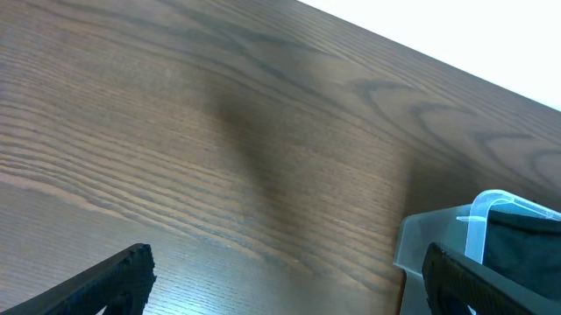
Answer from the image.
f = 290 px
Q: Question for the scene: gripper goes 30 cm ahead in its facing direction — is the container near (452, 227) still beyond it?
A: No
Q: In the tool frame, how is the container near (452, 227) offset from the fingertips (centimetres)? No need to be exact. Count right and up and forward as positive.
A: [+16, -10, +14]
